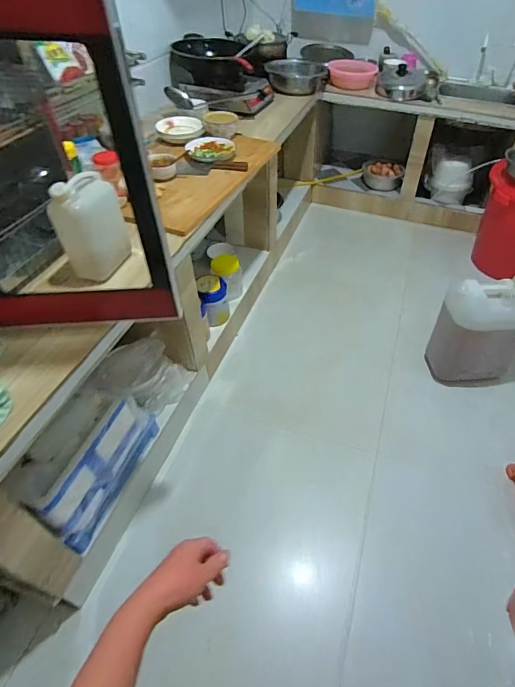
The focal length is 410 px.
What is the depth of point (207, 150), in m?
1.44
